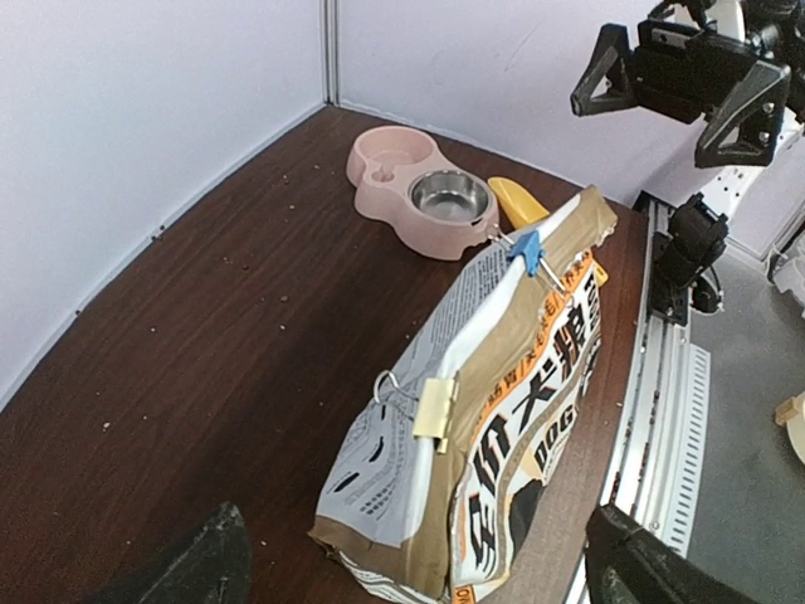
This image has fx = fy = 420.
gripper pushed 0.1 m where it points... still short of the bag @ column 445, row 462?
no

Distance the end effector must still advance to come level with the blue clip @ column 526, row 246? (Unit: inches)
~5.9 in

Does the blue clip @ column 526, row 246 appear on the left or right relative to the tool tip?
right

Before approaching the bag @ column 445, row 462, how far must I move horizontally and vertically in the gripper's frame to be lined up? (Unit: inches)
right: 0.4 in; down: 1.0 in

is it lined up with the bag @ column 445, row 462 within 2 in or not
yes

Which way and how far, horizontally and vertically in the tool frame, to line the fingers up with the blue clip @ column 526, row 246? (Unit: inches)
right: 2.2 in; up: 1.2 in

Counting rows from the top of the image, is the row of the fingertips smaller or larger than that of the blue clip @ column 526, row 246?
larger

